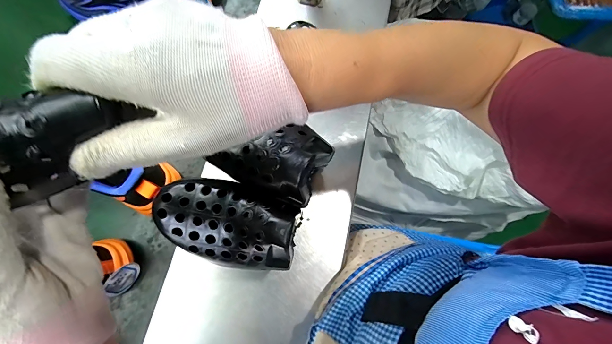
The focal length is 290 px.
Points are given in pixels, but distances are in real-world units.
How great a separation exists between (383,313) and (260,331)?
0.186 meters

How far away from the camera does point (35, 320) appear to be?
0.129m

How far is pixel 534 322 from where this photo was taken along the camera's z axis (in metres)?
0.156

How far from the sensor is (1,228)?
0.123 meters

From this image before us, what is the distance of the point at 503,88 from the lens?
0.726ft

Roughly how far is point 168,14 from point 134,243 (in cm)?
39.2

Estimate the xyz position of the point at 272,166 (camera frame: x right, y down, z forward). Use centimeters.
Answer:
(-2.9, -0.5, 24.5)

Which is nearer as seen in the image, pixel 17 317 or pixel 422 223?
pixel 17 317

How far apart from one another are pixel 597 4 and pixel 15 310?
135.8 cm

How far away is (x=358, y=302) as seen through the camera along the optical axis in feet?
1.138

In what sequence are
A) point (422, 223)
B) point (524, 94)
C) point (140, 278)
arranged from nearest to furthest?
point (524, 94)
point (140, 278)
point (422, 223)

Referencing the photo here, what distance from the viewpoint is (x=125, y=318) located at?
1.315 ft

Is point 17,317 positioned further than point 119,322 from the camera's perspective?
No

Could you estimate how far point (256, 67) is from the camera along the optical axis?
138 mm

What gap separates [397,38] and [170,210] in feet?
0.805

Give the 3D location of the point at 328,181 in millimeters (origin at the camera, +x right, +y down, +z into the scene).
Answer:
(36, 15, 451)

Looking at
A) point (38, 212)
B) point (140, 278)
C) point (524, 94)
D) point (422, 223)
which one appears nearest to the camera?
point (38, 212)

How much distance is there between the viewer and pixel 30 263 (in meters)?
0.140

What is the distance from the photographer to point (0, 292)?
0.120 meters

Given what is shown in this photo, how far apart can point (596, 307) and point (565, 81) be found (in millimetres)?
147

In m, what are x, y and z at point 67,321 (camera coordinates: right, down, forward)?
(-0.117, 0.073, 0.141)

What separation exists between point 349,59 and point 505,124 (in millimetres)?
149

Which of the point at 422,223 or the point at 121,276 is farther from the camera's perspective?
the point at 422,223
